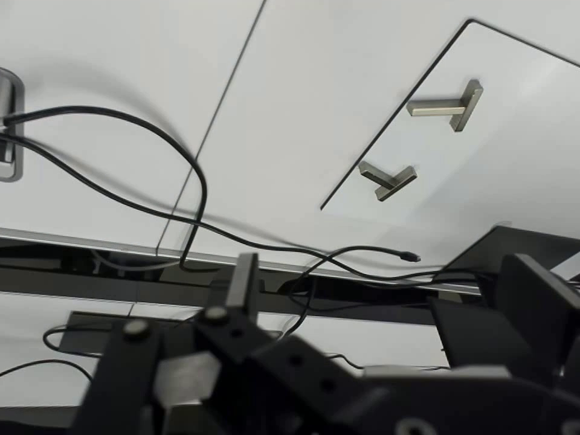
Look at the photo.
How far away from the viewer does the point at (476, 203) sit? No need to be exact.
Roughly 66 cm
In this picture, how far from the camera is the point at (58, 147)? No need to be exact.
Roughly 47 cm
The point at (500, 81) nearer to the lens than the point at (182, 66)? Write 1 for yes and 0 for no.
0
Depth estimate for the point at (522, 122), please. No need to be exact.
Roughly 53 cm
Let me check the distance from the point at (209, 48) to the point at (476, 203). No need to be exact.
Roughly 46 cm
How far off is the point at (209, 48) from whoever took this picture? No need to be exact.
Roughly 40 cm
Tell me how far into the scene the point at (48, 411) sits, measured from the camera. No need to be exact.
Roughly 117 cm
